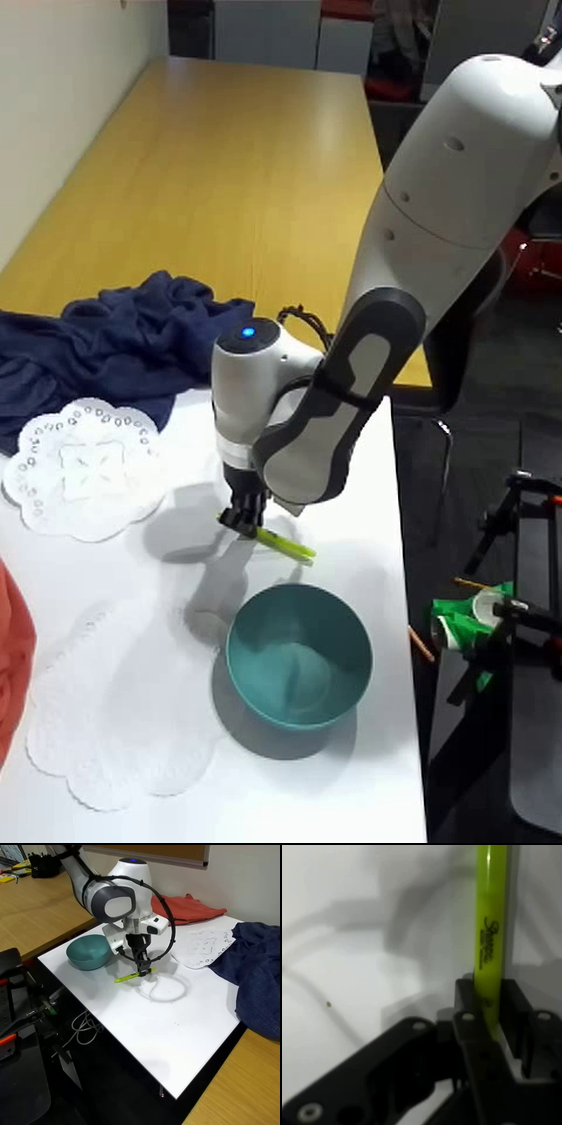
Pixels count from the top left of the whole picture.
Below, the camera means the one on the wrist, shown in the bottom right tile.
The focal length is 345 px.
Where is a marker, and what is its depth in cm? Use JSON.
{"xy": [493, 888], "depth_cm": 14.6}
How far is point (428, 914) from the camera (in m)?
0.163
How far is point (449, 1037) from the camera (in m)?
0.124
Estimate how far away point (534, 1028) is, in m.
0.121
